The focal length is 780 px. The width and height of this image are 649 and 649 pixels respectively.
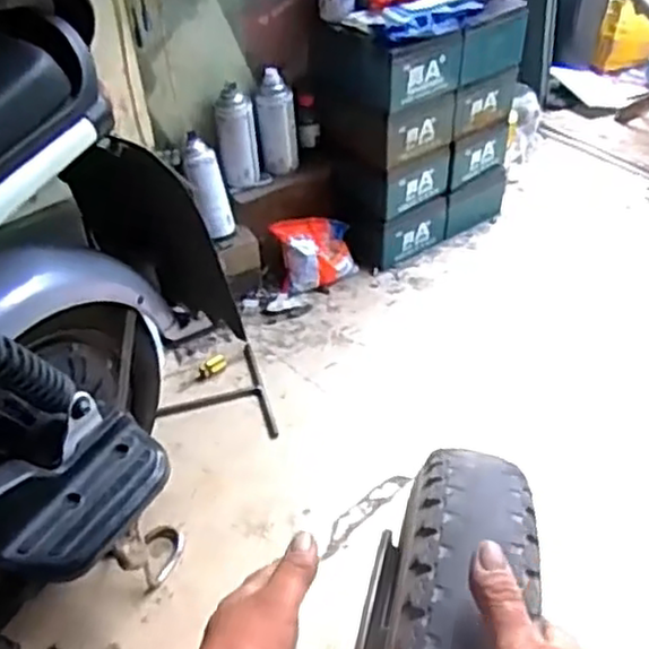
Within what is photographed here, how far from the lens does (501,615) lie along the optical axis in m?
0.393

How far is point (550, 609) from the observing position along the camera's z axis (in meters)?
0.970

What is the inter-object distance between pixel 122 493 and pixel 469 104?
910 millimetres

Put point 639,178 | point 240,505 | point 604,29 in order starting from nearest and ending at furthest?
point 240,505 < point 639,178 < point 604,29

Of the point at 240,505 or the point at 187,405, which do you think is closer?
the point at 240,505

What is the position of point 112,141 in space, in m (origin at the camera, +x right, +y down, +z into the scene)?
(-0.207, -0.178, 0.786)

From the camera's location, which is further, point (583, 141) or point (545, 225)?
point (583, 141)

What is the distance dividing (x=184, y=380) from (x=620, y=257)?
32.71 inches

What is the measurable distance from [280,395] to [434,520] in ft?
2.384

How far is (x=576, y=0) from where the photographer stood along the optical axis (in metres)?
1.922

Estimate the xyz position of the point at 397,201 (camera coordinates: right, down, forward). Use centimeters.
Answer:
(12.6, -21.0, 135.5)

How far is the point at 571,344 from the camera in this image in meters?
1.314

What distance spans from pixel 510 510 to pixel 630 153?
1.447 meters

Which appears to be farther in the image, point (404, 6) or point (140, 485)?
point (404, 6)

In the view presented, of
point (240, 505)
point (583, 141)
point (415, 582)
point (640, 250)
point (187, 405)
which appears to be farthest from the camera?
point (583, 141)

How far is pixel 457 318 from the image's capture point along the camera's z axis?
53.28 inches

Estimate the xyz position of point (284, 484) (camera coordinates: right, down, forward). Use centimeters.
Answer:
(-5.6, 22.5, 109.2)

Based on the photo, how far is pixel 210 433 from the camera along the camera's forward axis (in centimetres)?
114.7

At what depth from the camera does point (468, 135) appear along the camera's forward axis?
4.559ft

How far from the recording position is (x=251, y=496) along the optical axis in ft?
3.558

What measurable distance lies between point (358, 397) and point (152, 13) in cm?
61.7

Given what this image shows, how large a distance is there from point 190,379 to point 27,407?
433 millimetres

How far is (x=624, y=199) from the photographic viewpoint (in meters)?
1.559
